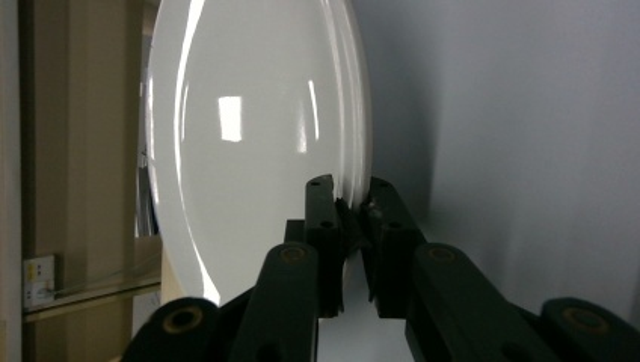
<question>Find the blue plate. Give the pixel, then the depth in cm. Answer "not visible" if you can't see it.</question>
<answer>not visible</answer>
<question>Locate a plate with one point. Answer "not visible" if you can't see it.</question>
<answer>(249, 113)</answer>
